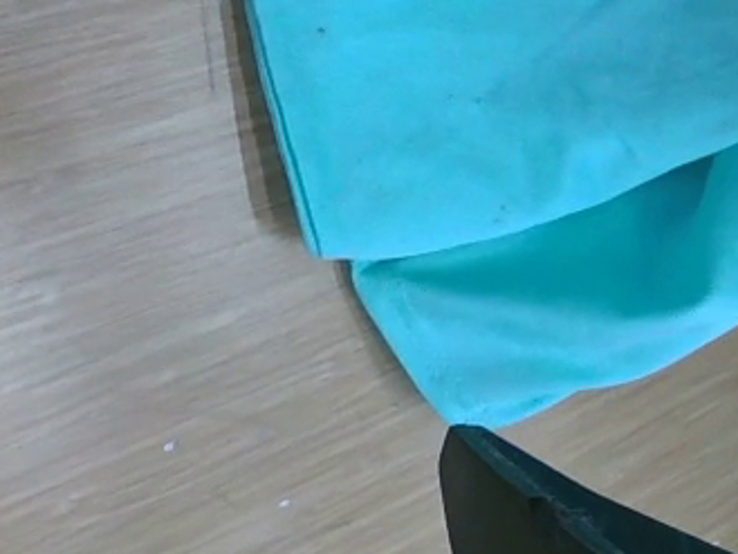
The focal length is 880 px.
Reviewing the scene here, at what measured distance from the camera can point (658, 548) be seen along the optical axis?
9.2 cm

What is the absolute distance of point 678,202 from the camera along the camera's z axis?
1.106 ft

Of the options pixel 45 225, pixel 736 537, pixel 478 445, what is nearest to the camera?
pixel 478 445

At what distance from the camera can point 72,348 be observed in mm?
261

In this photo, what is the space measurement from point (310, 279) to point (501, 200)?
0.070m

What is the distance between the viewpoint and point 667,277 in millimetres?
327

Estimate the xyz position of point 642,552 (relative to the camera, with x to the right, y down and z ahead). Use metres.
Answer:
(0.027, 0.028, 0.091)

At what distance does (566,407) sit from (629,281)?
0.339ft

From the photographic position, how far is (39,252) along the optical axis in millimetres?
246

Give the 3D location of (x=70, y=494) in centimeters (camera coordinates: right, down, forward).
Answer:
(-9.7, 7.1, 27.5)

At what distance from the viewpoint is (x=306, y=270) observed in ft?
1.000

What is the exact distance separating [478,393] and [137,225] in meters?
0.148

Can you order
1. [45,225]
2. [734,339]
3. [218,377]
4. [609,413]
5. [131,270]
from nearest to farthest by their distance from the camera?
[45,225]
[131,270]
[218,377]
[609,413]
[734,339]

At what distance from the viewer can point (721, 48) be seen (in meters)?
0.325

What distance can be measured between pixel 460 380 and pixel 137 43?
0.169 metres

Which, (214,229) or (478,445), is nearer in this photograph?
(478,445)

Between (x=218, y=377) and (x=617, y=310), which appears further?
(x=617, y=310)

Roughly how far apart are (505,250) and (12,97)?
178 mm

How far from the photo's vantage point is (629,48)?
31.8 centimetres

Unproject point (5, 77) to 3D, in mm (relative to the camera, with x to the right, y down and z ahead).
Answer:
(-97, -54, 227)

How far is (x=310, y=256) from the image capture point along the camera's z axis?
30.4cm

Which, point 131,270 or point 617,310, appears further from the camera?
point 617,310

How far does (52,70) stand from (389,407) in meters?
0.184
